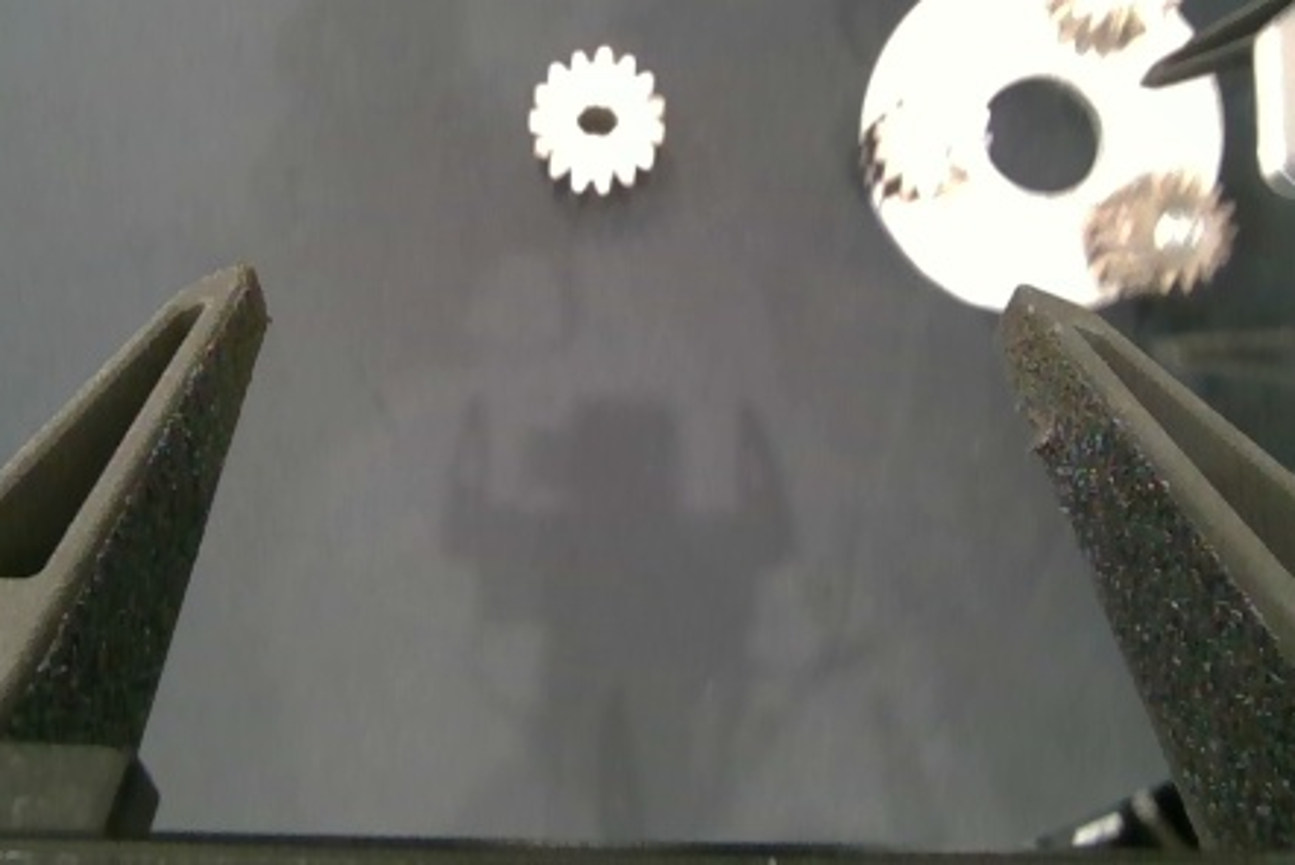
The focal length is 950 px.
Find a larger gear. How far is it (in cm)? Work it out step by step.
Location: (596, 121)
Endpoints: (597, 51), (597, 192)
Size in pixels = 192 - 51 = 141 px
Real size ≈ 5.6 cm
Distance from the camera = focal length × real size / size in pixels = 950 × 5.6 / 141 = 37.7 cm
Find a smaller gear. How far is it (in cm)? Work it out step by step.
Location: (1161, 230)
Endpoints: (1156, 174), (1163, 294)
Size in pixels = √((1163 - 1156)² + (294 - 174)²) = 120 px
Real size ≈ 4.7 cm
Distance from the camera = focal length × real size / size in pixels = 950 × 4.7 / 120 = 37.2 cm
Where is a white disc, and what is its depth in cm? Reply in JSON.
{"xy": [985, 236], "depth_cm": 37.6}
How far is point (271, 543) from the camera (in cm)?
37.6
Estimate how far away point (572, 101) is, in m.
0.368
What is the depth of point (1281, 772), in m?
0.075
